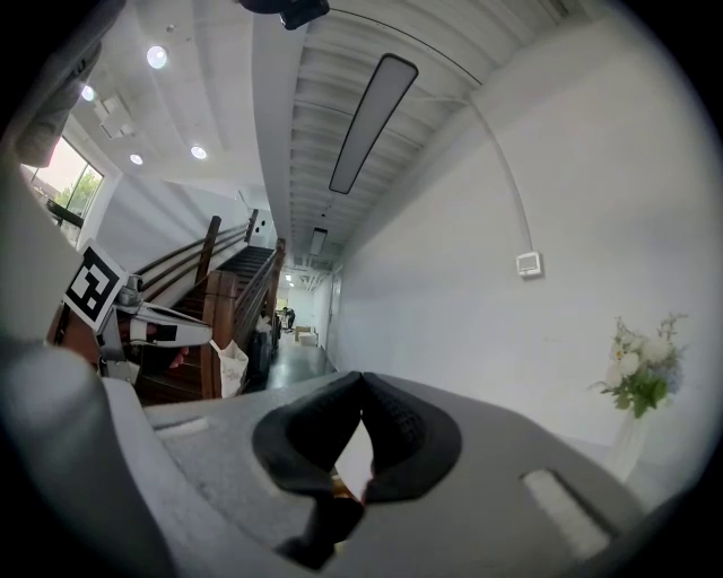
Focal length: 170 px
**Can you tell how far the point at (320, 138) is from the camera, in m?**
1.19

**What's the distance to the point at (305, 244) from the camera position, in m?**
3.67

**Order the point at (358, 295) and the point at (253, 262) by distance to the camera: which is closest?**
point at (358, 295)

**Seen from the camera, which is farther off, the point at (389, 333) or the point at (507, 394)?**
point at (389, 333)

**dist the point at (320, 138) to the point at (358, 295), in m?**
1.83

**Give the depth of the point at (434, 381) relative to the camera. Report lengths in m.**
0.87

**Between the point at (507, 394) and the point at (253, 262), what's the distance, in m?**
4.50

